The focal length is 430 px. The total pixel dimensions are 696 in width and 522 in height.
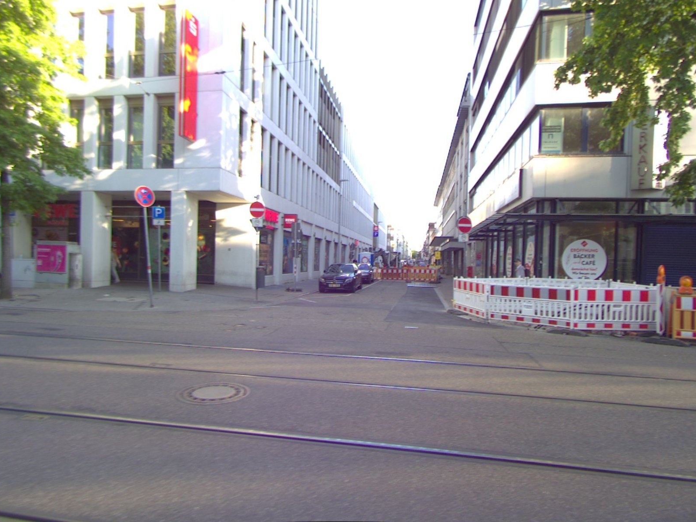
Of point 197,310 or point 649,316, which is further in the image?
point 197,310

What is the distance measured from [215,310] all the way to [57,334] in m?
4.89

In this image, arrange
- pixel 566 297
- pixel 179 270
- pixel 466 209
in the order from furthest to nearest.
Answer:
pixel 466 209, pixel 179 270, pixel 566 297

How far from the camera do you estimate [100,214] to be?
17.6 meters

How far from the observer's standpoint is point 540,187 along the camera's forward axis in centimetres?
1471

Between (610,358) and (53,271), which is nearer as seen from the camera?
(610,358)

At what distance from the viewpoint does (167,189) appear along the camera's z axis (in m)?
16.5

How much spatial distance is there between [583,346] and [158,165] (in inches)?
621

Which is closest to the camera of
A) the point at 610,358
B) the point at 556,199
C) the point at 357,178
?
the point at 610,358

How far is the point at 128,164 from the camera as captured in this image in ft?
57.3

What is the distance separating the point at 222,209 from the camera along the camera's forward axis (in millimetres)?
19848

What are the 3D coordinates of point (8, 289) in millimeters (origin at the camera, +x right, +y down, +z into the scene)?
(-12387, 1012, 15361)

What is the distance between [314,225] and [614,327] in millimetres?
24138

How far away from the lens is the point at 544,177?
578 inches

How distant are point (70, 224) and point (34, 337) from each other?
53.4ft

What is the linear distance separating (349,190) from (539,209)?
3429cm

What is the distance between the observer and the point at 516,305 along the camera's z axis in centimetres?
1334

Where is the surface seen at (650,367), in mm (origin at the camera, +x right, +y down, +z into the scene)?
(4756, 1610, 6847)

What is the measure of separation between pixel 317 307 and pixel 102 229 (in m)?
10.7

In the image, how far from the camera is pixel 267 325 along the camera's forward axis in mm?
9853

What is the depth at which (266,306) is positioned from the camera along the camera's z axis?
1363 centimetres

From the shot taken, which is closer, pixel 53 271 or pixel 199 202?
pixel 53 271

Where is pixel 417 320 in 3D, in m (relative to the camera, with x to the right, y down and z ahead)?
(1.86, 1.53, 11.49)
